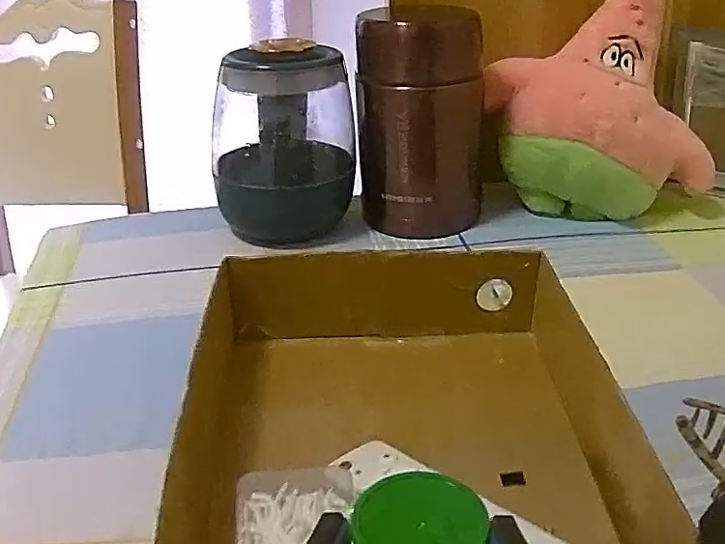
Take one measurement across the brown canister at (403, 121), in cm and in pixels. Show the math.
True size ≈ 10.6 cm
Opposite edges: (359, 121), (481, 121)
Size in pixels = 481 − 359 = 122 px
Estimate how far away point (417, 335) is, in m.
0.496
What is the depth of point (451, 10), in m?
0.582
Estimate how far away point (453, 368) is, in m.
0.467
